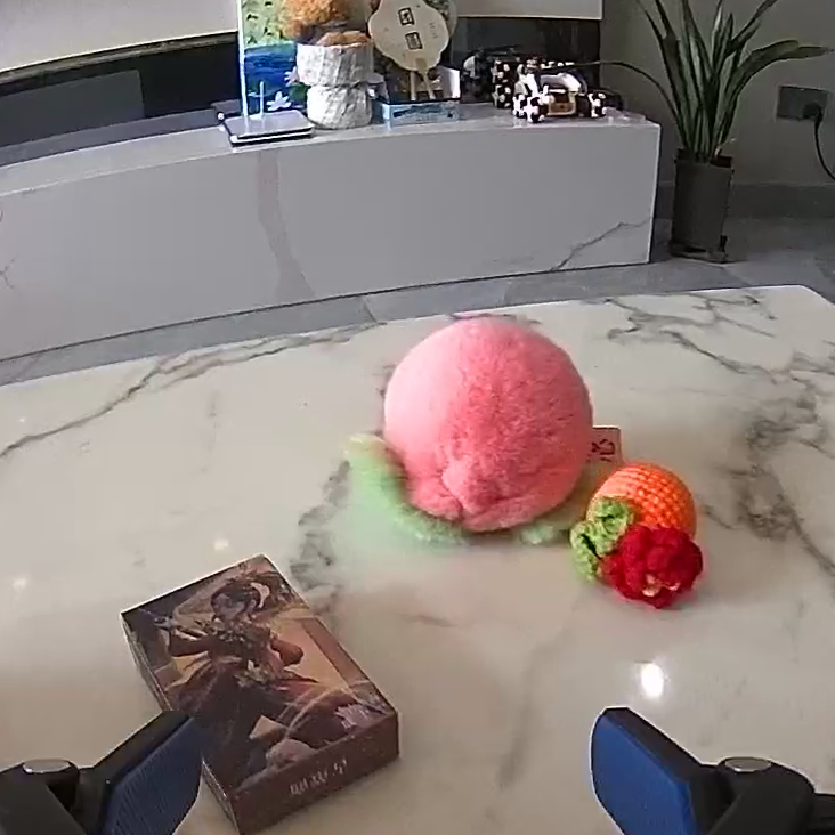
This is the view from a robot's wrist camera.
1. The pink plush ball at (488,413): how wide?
7 centimeters
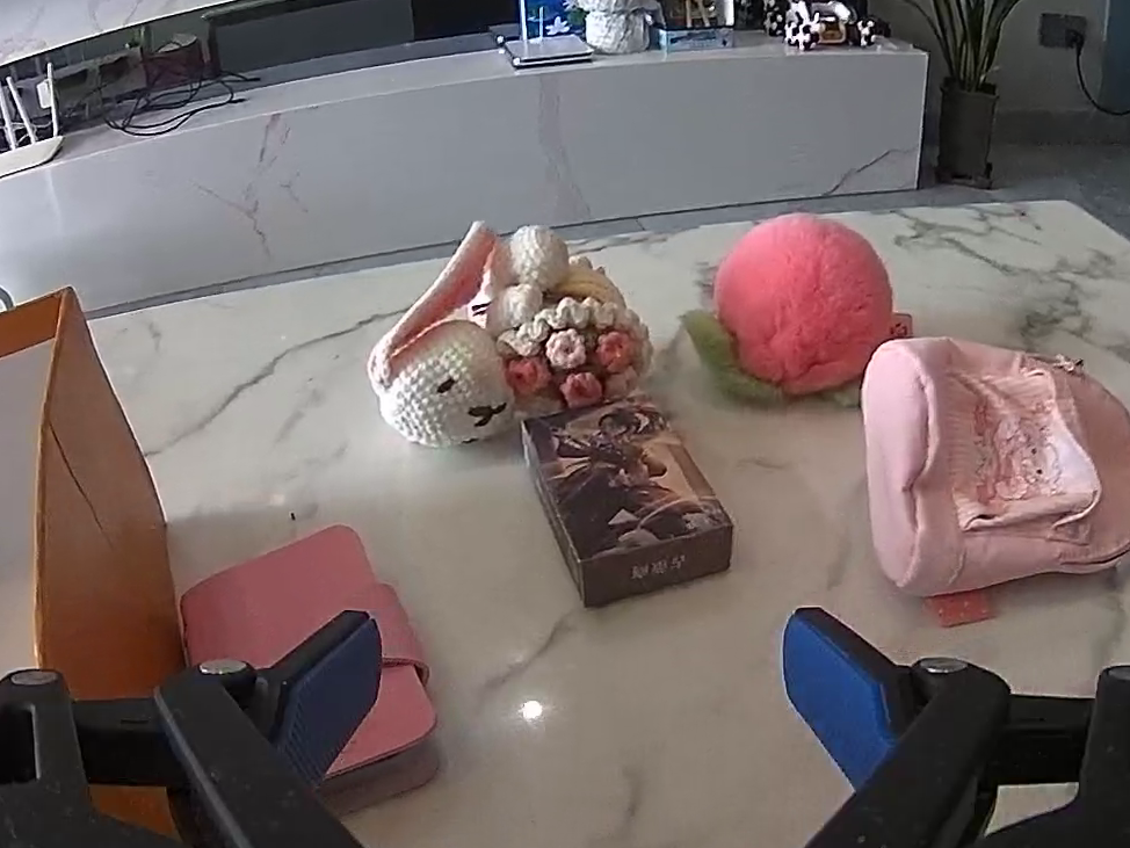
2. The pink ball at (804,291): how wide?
7 centimeters
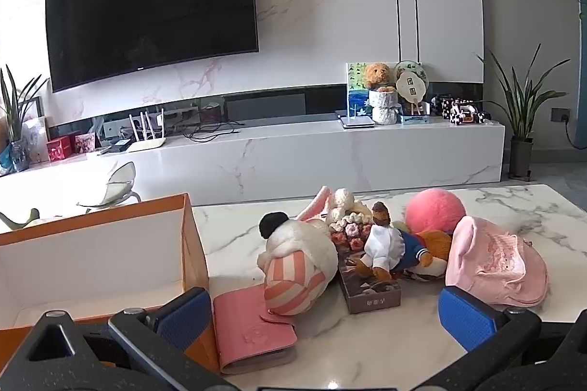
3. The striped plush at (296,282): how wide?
6 centimeters
